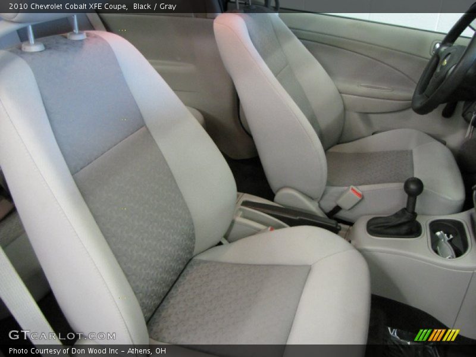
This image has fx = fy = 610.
<question>Looking at the cup holder, how wide is it?</question>
<answer>0.10 metres</answer>
<question>Sanity check: how long is the manual gearshift lever at (x=401, y=217) really?</question>
<answer>0.16 metres</answer>
<question>depth from camera for the manual gearshift lever at (x=401, y=217)</question>
<answer>1.51 metres</answer>
<question>In the actual world, the seat cushion at (x=269, y=293) is how far from the cup holder at (x=448, y=238)?</question>
<answer>0.50 metres</answer>
<question>What's the distance to the cup holder from the camera position?</question>
<answer>1.51 metres</answer>
